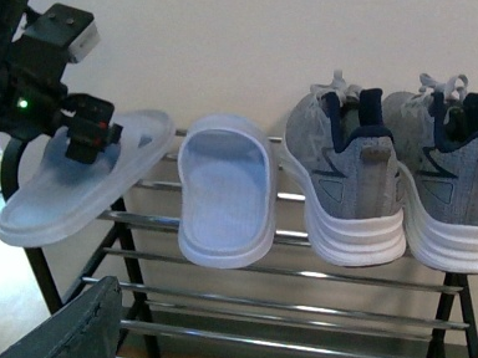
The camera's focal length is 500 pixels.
Do we move right or left to line up with the inner grey sneaker at x=346, y=187?
Right
Robot, how far forward along the gripper's axis is the inner grey sneaker at x=346, y=187 from your fingertips (mm)?
251 mm
remaining gripper advance to the outer grey sneaker at x=458, y=189 (mm)?
233 mm
Is the target, the outer grey sneaker at x=458, y=189, left or right of where the fingers are?
Right
